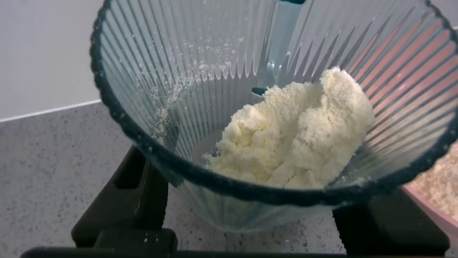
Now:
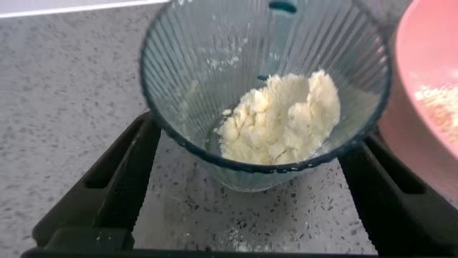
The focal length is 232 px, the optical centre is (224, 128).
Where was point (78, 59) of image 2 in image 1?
[118, 137]
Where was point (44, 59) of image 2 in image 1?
[92, 139]
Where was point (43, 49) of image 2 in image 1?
[91, 131]
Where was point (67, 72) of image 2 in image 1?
[110, 147]
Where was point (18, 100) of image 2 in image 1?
[73, 174]
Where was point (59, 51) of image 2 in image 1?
[104, 131]
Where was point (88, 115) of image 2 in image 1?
hidden
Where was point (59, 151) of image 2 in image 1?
hidden
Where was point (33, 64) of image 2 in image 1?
[84, 143]
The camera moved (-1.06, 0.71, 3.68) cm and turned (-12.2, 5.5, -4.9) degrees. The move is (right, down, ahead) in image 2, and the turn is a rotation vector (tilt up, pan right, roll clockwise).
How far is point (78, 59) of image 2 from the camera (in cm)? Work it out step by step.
Match in image 1: (118, 137)
Lens distortion: small
With the camera's turn undone = (118, 137) rotated by (12.2, -5.5, 4.9) degrees = (89, 76)
Shift in y = 76 - 59 = 17 px
Pixels from centre = 76 - 128 = -52 px
Depth = (focal length · move down - pixels from centre · move ahead) / shift = (232 · 0.71 - (-52) · 3.68) / 17 = (164.72 - (-191.36)) / 17 = 356.08 / 17 = 20.9 cm
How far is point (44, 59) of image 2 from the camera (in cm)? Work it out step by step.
Match in image 1: (92, 139)
Lens distortion: small
With the camera's turn undone = (92, 139) rotated by (12.2, -5.5, 4.9) degrees = (60, 75)
Shift in x = 60 - 44 = 16 px
Pixels from centre = 60 - 224 = -164 px
Depth = (focal length · move right - pixels from centre · move ahead) / shift = (232 · (-1.06) - (-164) · 3.68) / 16 = (-245.92 - (-603.52)) / 16 = 357.6 / 16 = 22.4 cm
